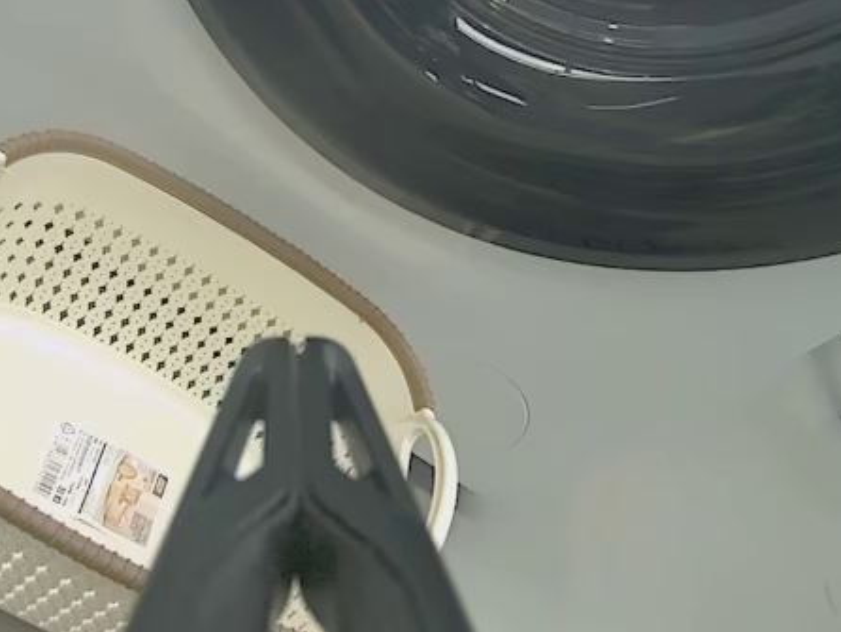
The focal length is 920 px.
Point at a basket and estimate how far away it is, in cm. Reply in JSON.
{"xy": [89, 289], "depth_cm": 57.6}
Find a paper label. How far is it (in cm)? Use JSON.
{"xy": [106, 487], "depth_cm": 54.4}
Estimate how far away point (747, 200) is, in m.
0.427
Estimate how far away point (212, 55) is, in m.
0.496
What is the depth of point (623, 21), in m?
0.452
